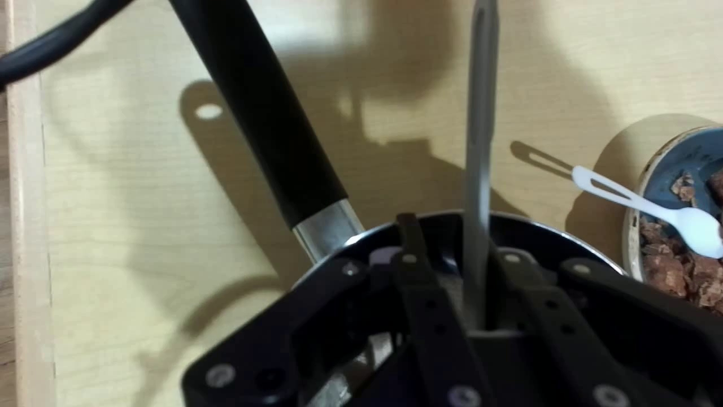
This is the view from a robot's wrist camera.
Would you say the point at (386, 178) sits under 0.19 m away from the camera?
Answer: nope
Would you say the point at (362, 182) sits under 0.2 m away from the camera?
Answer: nope
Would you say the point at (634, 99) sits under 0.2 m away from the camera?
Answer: nope
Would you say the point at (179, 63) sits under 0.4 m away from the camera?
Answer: yep
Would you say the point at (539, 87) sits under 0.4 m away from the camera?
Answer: yep
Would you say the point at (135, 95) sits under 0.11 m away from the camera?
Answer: nope
